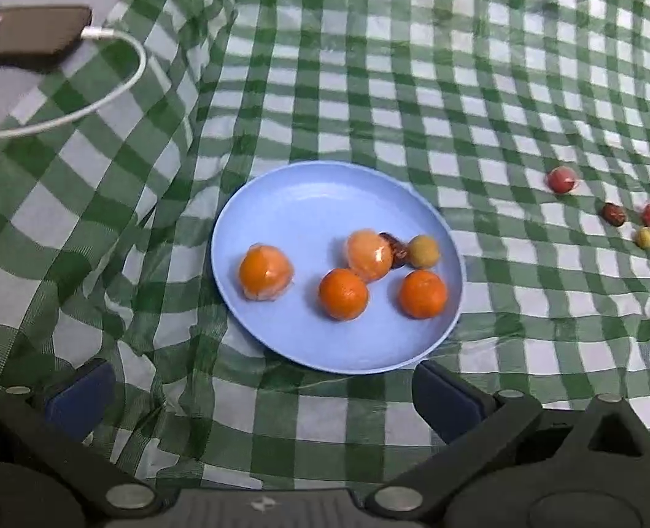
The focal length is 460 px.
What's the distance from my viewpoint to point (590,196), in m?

Relative to the camera, point (590,196) sits at a depth of 0.486 m.

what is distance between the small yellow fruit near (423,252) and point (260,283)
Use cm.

In the real scene, the small yellow fruit near (423,252) and point (260,283) are separated by 13.8 cm, point to point.

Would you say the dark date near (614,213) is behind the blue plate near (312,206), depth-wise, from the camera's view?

Yes.

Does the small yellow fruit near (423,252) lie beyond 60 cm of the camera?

No.

